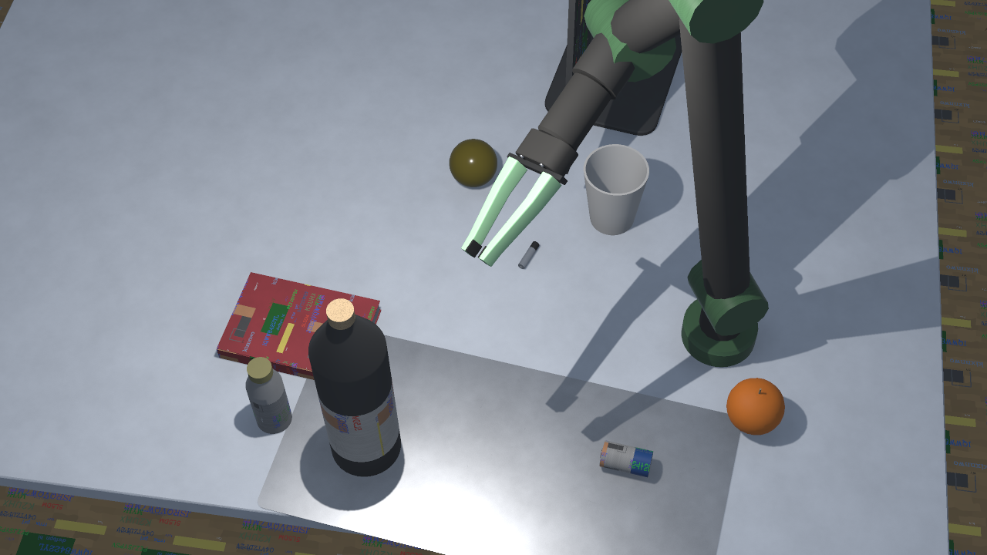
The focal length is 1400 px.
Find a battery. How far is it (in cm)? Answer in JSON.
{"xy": [626, 459], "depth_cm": 170.8}
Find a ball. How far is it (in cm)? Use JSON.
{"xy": [473, 163], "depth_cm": 193.8}
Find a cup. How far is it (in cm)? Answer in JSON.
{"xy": [614, 178], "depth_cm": 193.7}
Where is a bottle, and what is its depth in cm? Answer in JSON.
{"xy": [267, 396], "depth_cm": 169.7}
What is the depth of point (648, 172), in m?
1.865
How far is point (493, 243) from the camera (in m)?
1.475
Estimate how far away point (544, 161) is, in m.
1.475
